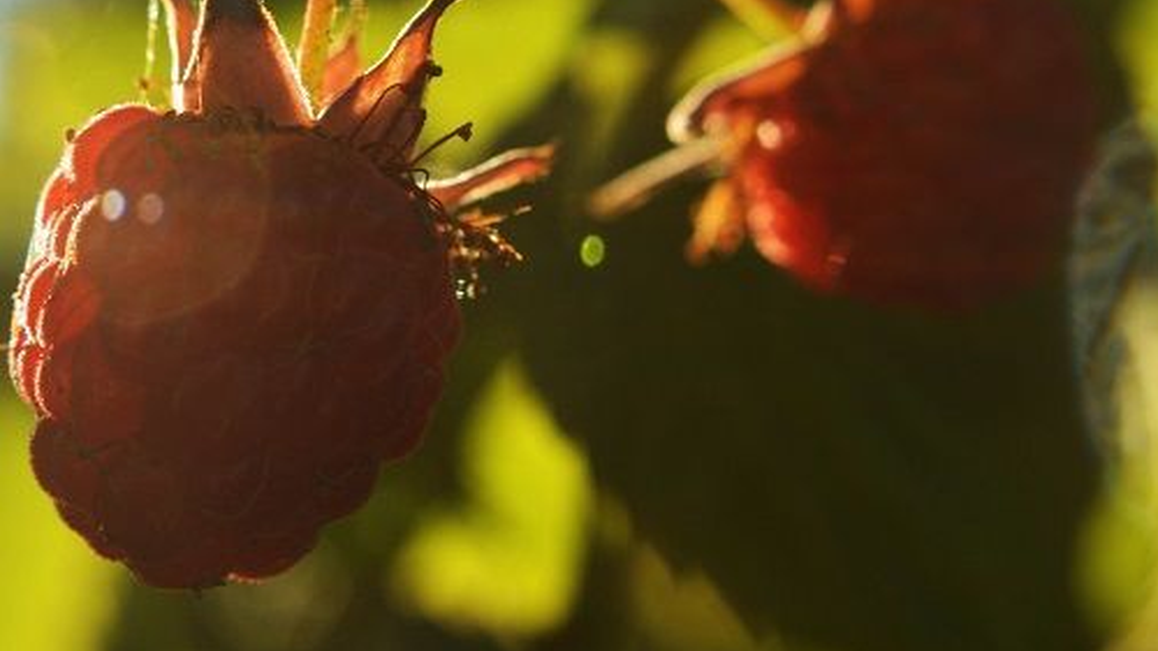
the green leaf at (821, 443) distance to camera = 177 mm
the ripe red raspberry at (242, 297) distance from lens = 120 mm
